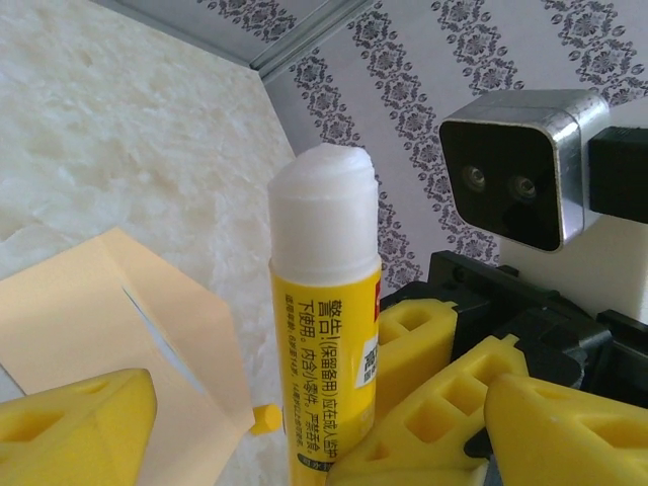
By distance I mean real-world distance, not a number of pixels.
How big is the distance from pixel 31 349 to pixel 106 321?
0.180ft

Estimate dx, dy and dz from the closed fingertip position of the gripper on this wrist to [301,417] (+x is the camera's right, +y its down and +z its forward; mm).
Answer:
(-5, 7, 3)

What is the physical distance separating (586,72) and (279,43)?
502 mm

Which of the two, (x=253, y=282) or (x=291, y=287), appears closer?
(x=291, y=287)

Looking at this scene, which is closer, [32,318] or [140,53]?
[32,318]

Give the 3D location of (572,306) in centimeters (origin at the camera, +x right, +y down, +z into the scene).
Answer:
(9.0, 2.1, 13.9)

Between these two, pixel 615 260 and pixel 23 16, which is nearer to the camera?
pixel 615 260

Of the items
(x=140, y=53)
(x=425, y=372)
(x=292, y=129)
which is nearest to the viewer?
(x=425, y=372)

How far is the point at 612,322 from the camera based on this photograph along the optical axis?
12.5cm

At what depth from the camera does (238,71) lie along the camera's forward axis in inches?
26.11

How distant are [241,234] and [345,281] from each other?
1.391 ft

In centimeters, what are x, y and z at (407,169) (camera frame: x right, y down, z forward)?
(15.9, -13.5, 70.2)

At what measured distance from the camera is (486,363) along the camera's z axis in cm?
11.3

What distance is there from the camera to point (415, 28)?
662mm

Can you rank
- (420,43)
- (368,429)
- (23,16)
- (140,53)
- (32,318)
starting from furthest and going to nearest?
(420,43) > (140,53) > (23,16) > (32,318) > (368,429)

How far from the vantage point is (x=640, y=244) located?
114mm

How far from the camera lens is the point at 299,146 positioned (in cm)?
78.2

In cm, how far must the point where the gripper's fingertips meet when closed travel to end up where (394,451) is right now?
2.4

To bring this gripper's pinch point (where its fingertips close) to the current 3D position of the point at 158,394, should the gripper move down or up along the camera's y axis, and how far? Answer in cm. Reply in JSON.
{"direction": "down", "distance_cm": 8.4}

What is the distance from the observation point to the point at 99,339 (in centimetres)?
29.4

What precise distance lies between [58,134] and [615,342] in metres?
0.397

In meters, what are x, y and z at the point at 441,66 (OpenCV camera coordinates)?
(0.206, -0.297, 0.654)

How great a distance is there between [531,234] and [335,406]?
0.080 meters

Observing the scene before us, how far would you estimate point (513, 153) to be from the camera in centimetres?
11.2

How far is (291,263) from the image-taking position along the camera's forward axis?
0.266 ft

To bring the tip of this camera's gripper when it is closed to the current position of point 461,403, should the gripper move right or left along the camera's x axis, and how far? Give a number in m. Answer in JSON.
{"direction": "right", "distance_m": 0.038}

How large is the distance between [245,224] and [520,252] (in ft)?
1.298
